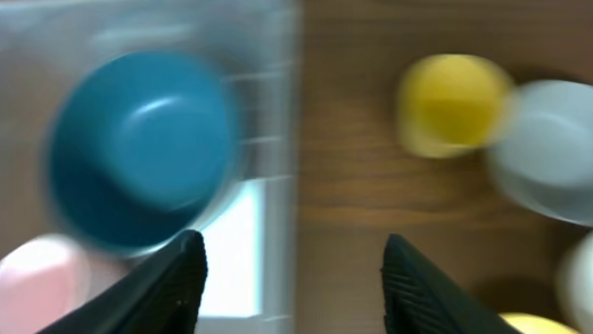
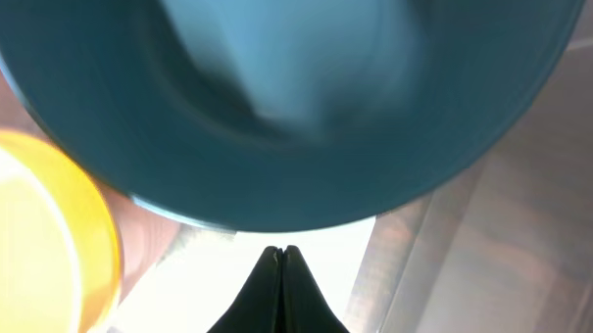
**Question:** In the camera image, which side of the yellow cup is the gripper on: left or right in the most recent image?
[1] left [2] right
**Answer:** 2

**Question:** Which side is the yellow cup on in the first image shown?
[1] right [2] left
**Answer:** 1

